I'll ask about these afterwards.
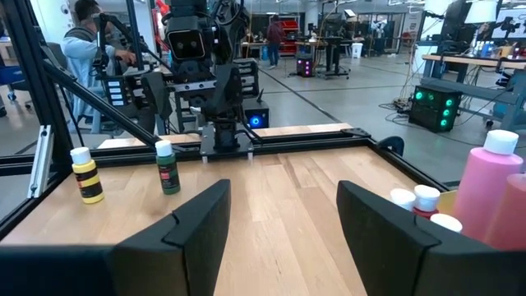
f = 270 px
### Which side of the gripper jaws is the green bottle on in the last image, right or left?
Left

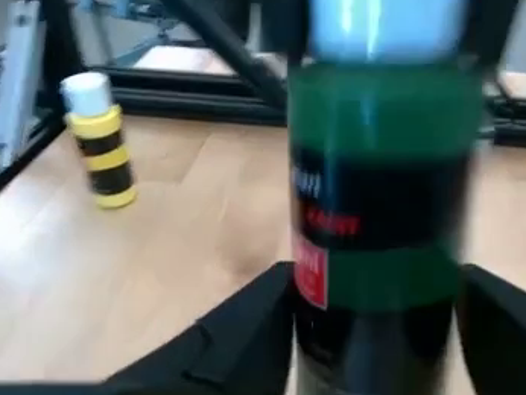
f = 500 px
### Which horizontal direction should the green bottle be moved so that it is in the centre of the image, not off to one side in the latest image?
Left

